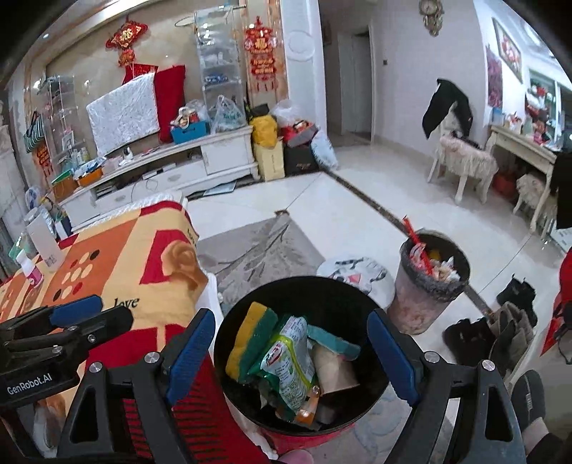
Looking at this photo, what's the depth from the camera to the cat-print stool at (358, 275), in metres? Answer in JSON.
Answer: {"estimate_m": 0.712}
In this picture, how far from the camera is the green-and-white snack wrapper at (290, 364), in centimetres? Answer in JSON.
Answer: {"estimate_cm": 24.9}
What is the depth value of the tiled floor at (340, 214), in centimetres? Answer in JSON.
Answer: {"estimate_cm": 134.9}
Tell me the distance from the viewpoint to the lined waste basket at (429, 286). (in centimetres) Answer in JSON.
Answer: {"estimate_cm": 50.2}
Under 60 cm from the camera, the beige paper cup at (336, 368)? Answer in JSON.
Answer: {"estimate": true}
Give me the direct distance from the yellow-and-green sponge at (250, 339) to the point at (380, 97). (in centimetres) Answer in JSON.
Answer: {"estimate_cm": 356.5}
